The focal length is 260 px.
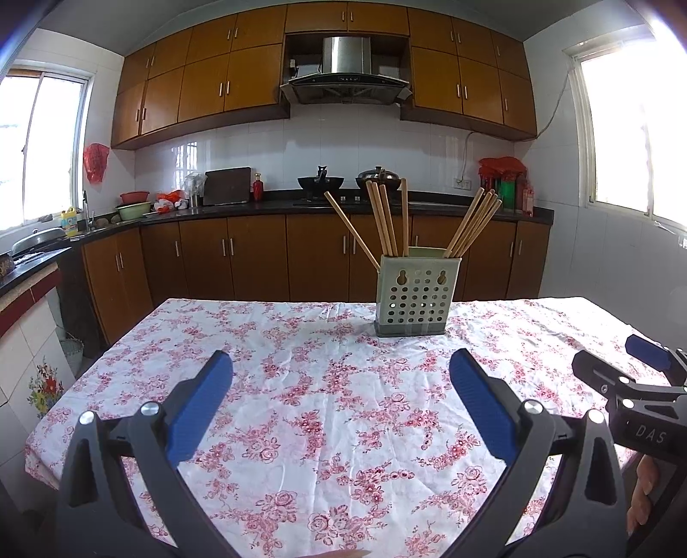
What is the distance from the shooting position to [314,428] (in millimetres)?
253

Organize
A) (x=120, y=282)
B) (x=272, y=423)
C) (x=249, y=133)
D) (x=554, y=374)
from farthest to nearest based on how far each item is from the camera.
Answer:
(x=249, y=133) > (x=120, y=282) > (x=554, y=374) > (x=272, y=423)

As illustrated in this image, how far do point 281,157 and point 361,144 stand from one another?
629 millimetres

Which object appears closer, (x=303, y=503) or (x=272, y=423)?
(x=303, y=503)

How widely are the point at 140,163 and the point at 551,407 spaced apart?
9.970 ft

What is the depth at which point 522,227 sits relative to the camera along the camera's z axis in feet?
4.938

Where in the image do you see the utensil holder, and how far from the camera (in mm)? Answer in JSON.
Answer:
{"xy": [418, 295], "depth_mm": 414}

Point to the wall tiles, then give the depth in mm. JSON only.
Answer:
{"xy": [279, 150], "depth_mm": 1865}

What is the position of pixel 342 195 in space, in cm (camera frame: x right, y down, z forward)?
(0.3, -57.5, 174.3)

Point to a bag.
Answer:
(95,161)

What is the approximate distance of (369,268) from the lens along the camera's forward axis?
160.1 centimetres

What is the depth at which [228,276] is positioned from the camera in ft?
5.237

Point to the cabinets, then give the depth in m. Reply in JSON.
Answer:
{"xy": [257, 253], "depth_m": 1.552}

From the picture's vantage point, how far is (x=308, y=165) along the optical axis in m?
1.910

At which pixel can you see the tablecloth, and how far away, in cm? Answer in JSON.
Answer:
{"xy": [300, 386], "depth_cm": 31.8}

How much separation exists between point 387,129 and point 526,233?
4.302ft

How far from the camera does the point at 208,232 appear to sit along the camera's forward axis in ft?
4.914

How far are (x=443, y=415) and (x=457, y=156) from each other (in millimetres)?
2179

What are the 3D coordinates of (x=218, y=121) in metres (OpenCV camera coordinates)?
(-0.941, -1.213, 1.589)

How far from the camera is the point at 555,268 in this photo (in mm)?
1483

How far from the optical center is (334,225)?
1.511 meters

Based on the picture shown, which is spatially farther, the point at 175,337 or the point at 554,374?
the point at 175,337

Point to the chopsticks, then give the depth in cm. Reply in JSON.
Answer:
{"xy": [389, 220], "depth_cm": 34.9}
